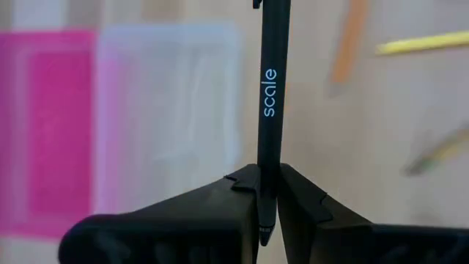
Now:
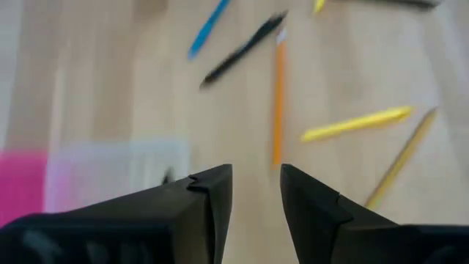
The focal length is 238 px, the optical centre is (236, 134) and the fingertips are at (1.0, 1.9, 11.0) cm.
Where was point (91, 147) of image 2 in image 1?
[138, 29]
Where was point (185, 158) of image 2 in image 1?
[234, 54]
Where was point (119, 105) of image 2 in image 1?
out of view
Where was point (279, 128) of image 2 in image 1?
[352, 33]
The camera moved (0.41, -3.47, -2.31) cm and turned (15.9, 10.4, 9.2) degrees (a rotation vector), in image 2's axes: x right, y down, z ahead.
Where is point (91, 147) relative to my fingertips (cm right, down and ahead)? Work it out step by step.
Same point in image 1: (138, 29)
Lens distortion: small
Corrected for the turn = (138, 29) rotated by (-15.9, -10.4, -9.2) degrees = (81, 115)
Parallax in y = 115 − 147 = -32 px
Pixels from centre = 115 − 134 = -19 px
Depth = (focal length × move down − pixels from centre × move ahead) ÷ parallax = (238 × (-3.47) − (-19) × (-2.31)) ÷ (-32) = (-825.86 − 43.89) ÷ (-32) = -869.75 ÷ (-32) = 27.2 cm
Right of the camera ≈ -16.8 cm
Down from the camera ≈ 1.5 cm
Offset = (right, down, depth) − fingertips = (-16.8, 1.5, 27.2) − (1.0, 1.9, 11.0) = (-17.8, -0.4, 16.2) cm
If I closed now, would that point be between the fingertips? no
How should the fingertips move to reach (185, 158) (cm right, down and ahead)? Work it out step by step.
Same point in image 1: (234, 54)
Lens distortion: small
Corrected for the turn = (234, 54) rotated by (-15.9, -10.4, -9.2) degrees = (184, 127)
Parallax in y = 127 − 158 = -31 px
Pixels from centre = 127 − 134 = -7 px
Depth = (focal length × move down − pixels from centre × move ahead) ÷ parallax = (238 × (-3.47) − (-7) × (-2.31)) ÷ (-31) = (-825.86 − 16.17) ÷ (-31) = -842.03 ÷ (-31) = 27.2 cm
Right of the camera = (x − centre x) × depth ÷ focal length = (185 − 236) × 27.2 ÷ 238 = -5.8 cm
Down from the camera = (y − centre y) × depth ÷ focal length = (158 − 134) × 27.2 ÷ 238 = 2.7 cm
Offset = (right, down, depth) − fingertips = (-5.8, 2.7, 27.2) − (1.0, 1.9, 11.0) = (-6.8, 0.8, 16.2) cm
If I closed now, would that point be between the fingertips? no
